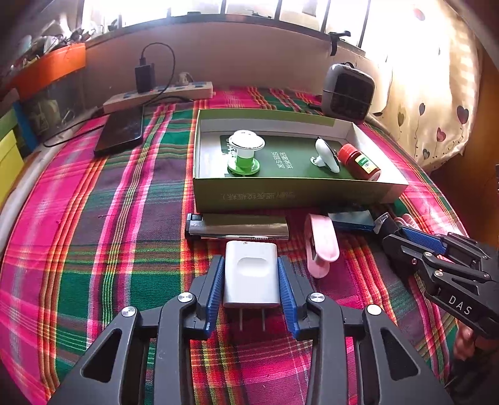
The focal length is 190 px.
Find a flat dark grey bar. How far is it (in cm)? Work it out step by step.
Pixel: (237, 227)
Edge pixels: (186, 225), (288, 228)
Span in the image = √((288 - 186)² + (228 - 225)²) = 102 px
Real span ≈ 7.7 cm
Depth = focal length × real span / span in the image = 190 × 7.7 / 102 = 14.3 cm
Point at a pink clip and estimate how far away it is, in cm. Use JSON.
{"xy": [321, 243], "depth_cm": 12.2}
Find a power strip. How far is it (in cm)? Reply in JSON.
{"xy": [177, 93], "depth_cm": 32.8}
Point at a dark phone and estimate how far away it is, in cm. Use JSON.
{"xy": [120, 131], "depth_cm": 22.4}
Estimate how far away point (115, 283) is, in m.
0.106
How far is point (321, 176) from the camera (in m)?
0.207
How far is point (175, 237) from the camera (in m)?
0.139
